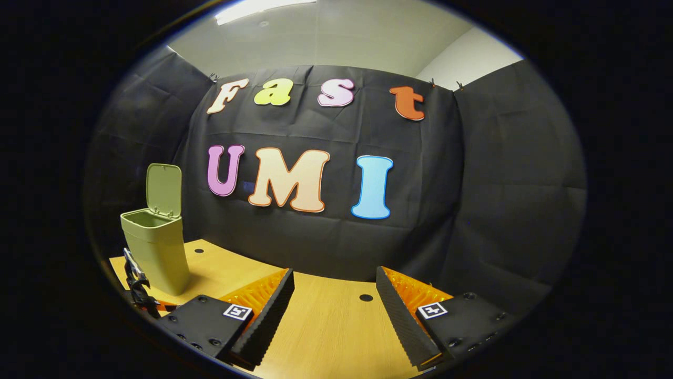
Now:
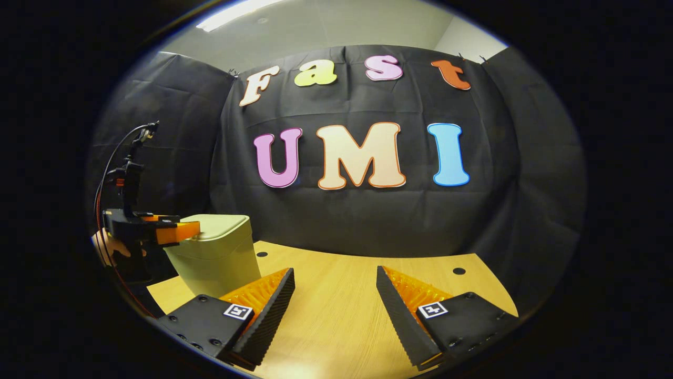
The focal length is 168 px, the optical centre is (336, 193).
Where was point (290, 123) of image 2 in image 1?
[238, 139]
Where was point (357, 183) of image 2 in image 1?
[280, 204]
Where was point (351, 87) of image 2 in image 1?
[299, 111]
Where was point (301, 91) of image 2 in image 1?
[256, 109]
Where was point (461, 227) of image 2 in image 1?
[378, 257]
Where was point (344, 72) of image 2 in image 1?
[298, 95]
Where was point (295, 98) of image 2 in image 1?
[249, 116]
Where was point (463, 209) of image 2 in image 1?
[381, 241]
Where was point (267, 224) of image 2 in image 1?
[209, 226]
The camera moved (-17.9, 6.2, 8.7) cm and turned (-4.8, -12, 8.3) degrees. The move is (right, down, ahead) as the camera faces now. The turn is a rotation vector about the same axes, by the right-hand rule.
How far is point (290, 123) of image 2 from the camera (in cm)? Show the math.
In image 1: (238, 139)
Lens distortion: too large to triangulate
Depth ≈ 73.7 cm
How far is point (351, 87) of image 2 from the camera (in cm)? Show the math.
In image 1: (299, 111)
Lens distortion: too large to triangulate
Depth ≈ 66.1 cm
